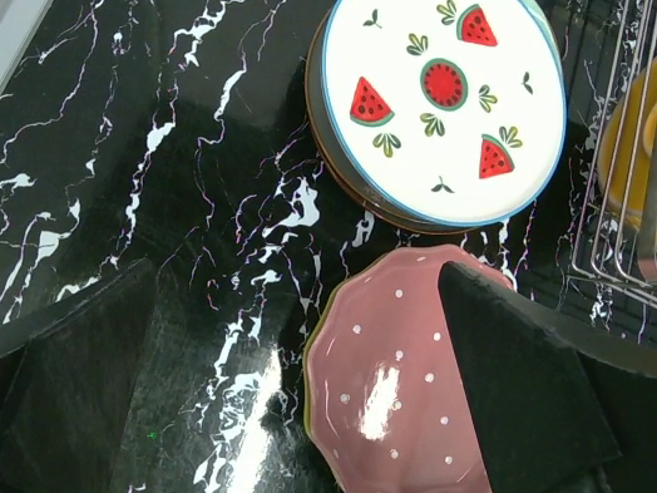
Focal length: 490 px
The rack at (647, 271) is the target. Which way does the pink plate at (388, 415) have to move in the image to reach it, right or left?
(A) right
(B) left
A
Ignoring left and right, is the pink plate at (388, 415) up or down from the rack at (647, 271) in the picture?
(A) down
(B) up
A
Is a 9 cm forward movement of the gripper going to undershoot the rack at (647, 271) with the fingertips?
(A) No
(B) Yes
B
